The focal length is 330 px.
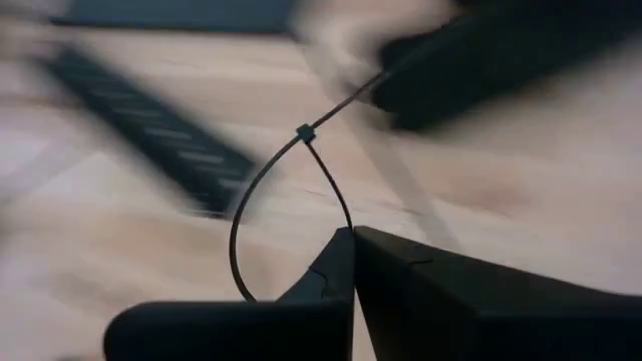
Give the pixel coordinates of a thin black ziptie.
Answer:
(263, 186)

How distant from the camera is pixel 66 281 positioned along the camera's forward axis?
28.6 centimetres

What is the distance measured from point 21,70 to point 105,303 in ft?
1.134

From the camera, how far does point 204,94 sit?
0.939 ft

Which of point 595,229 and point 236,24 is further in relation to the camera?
point 236,24

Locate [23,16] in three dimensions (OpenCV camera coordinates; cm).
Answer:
(-40.4, -22.5, 43.6)

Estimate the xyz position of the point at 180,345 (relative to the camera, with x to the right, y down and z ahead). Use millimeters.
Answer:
(-16, 18, 36)

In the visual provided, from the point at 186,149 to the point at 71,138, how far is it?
0.527ft

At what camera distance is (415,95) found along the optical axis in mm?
200

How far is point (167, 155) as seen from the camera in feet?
0.923

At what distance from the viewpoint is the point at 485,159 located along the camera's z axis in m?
0.192

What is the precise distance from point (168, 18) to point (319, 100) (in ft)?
0.658

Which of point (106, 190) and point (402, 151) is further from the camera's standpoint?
point (106, 190)

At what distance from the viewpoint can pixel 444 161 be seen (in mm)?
200

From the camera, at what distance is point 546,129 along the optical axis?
185 mm

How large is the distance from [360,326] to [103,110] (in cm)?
32.4

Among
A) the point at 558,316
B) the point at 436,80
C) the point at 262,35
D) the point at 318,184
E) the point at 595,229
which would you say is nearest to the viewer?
the point at 558,316

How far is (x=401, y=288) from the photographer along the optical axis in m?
0.067
